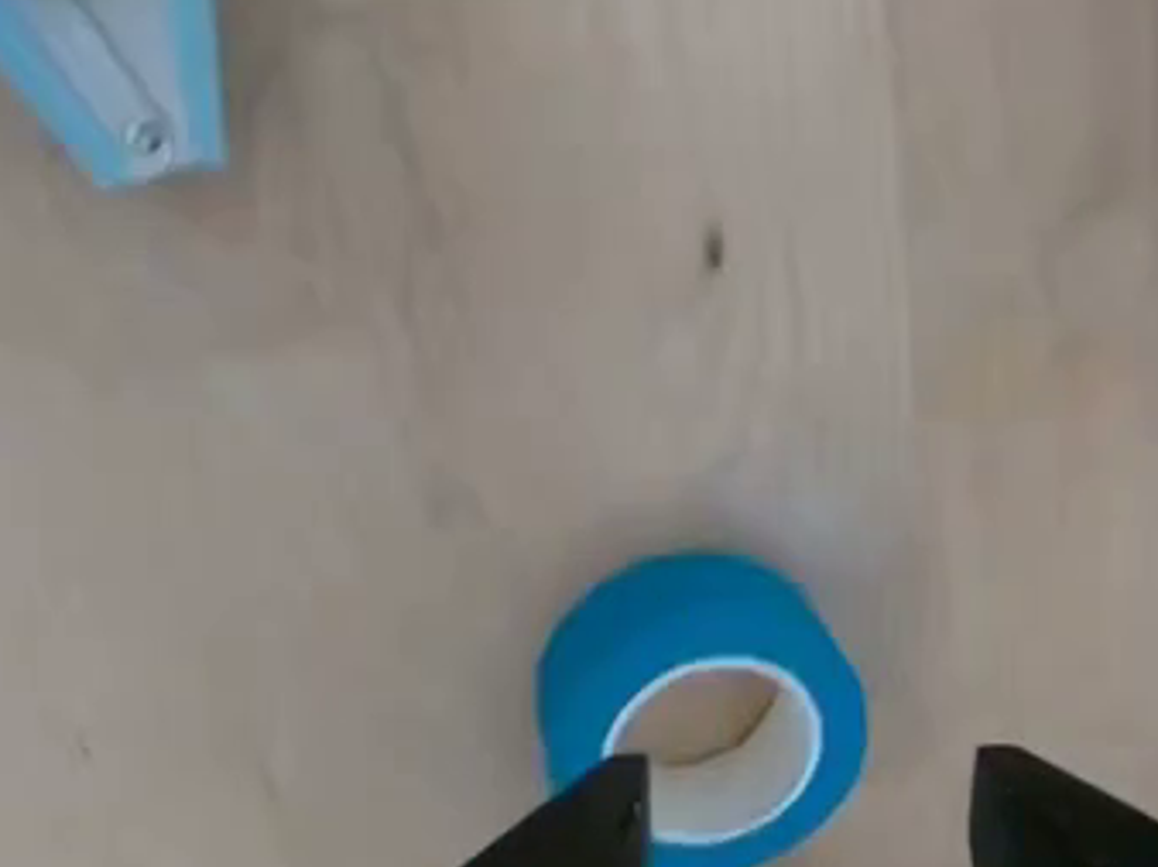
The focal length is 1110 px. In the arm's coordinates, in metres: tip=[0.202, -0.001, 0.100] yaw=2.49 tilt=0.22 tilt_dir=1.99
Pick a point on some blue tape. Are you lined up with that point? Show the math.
Blue tape: at (704, 707)
Where the gripper would land: (641, 442)
Gap right in the picture ≈ 0.011 m
Gap up in the picture ≈ -0.059 m
Picture right, in the arm's axes = (cos(yaw), sin(yaw)) = (cos(2.49), sin(2.49)) = (-0.795, 0.606)
Picture up, in the arm's axes = (-sin(yaw), cos(yaw)) = (-0.606, -0.795)
Move = gap right × picture right + gap up × picture up = 0.011 × (-0.795, 0.606) + (-0.059) × (-0.606, -0.795) = (0.027, 0.054) m
Goal = tip + move = (0.202, -0.001) + (0.027, 0.054) = (0.229, 0.053) m
Length of the move = √(0.027² + 0.054²) = 0.060 m
Lined up (within 0.02 m)? 0.060 ≥ 0.02, so no
